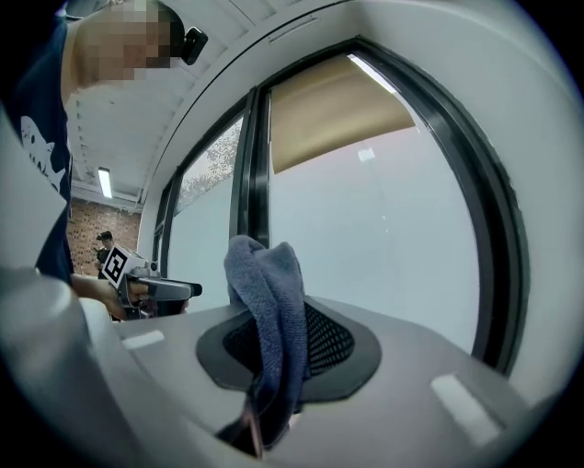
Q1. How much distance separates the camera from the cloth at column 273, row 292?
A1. 8.5 cm

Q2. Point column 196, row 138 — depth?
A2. 124.7 cm

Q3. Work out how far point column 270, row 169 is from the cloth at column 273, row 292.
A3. 59.9 cm

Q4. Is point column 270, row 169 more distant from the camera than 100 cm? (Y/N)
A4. N

